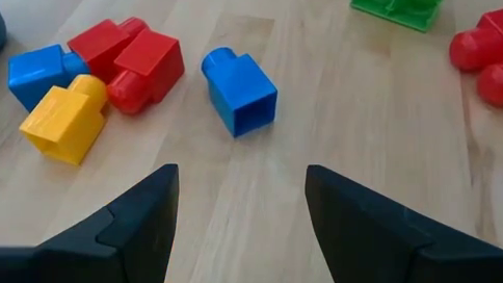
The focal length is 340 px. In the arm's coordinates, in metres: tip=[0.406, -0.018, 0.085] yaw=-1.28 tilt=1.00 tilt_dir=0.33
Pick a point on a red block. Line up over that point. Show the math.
Red block: at (497, 48)
Where the gripper would land: (239, 262)
Gap right in the picture ≈ 0.174 m
Gap up in the picture ≈ 0.122 m
Picture right, in the arm's axes = (cos(yaw), sin(yaw)) = (cos(-1.28), sin(-1.28)) = (0.287, -0.958)
Picture up, in the arm's axes = (-sin(yaw), cos(yaw)) = (0.958, 0.287)
Move = gap right * picture right + gap up * picture up = 0.174 * (0.287, -0.958) + 0.122 * (0.958, 0.287) = (0.167, -0.132) m
Target = tip + move = (0.406, -0.018) + (0.167, -0.132) = (0.573, -0.150) m
Length of the move = sqrt(0.167^2 + (-0.132)^2) = 0.213 m
Already lined up (within 0.02 m)? 0.213 >= 0.02, so no
